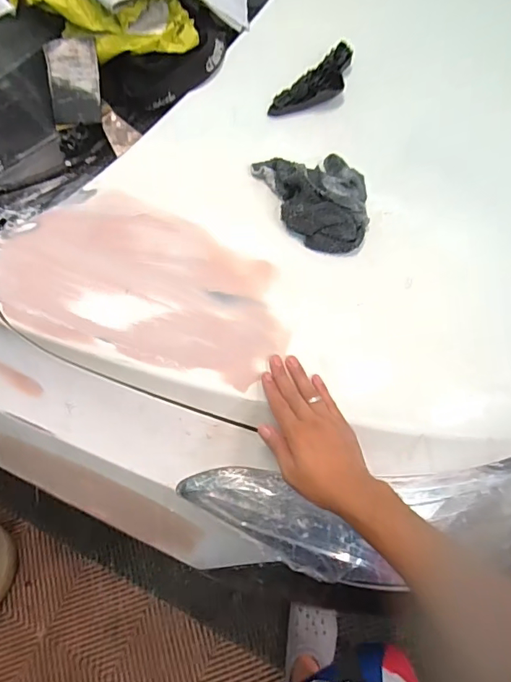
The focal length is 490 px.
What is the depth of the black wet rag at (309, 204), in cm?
64.3
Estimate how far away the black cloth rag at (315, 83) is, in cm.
72.3
